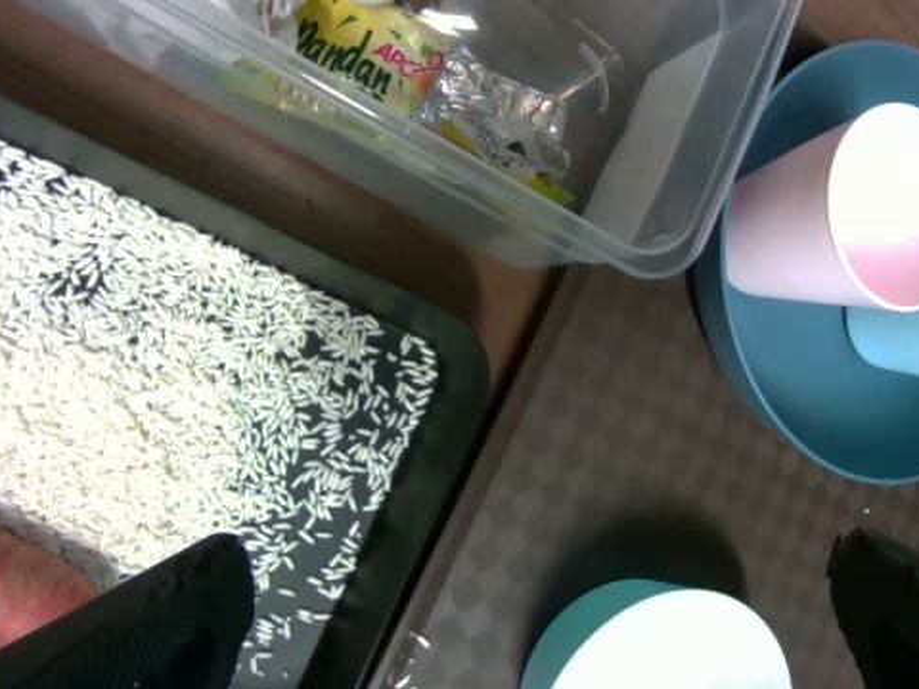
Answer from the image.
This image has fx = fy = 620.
Query: How far apart are the fingertips and the pale-blue bowl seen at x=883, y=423?
a: 0.286 m
b: 0.607 m
Result: a
Query: Give the depth of the black tray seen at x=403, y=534 relative to the camera.
a: 0.247 m
b: 0.131 m
Result: a
Query: I need to line up with the black tray. How far sideways?
a: 0.053 m left
b: 0.053 m right
Result: a
